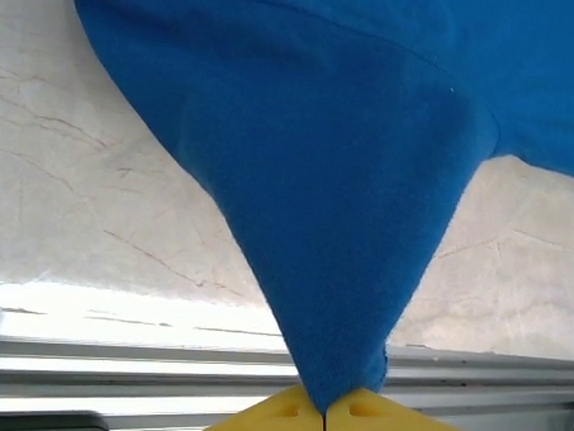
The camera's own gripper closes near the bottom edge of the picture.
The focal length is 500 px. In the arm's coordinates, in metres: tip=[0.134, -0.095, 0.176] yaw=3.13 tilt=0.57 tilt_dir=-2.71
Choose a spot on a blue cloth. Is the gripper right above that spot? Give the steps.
Blue cloth: at (464, 19)
Going straight down, the gripper lands at: (146, 235)
Error right in the image ≈ 0.175 m
Error up in the image ≈ 0.105 m
Image right, in the arm's axes = (cos(yaw), sin(yaw)) = (cos(3.13), sin(3.13)) = (-1.000, 0.012)
Image up, in the arm's axes = (-sin(yaw), cos(yaw)) = (-0.012, -1.000)
Move = error right × image right + error up × image up = 0.175 × (-1.000, 0.012) + 0.105 × (-0.012, -1.000) = (-0.176, -0.103) m
New position = tip + move = (0.134, -0.095) + (-0.176, -0.103) = (-0.042, -0.198) m
Distance to move = √((-0.176)² + (-0.103)²) = 0.204 m
Lined up (within 0.02 m)? 0.204 ≥ 0.02, so no
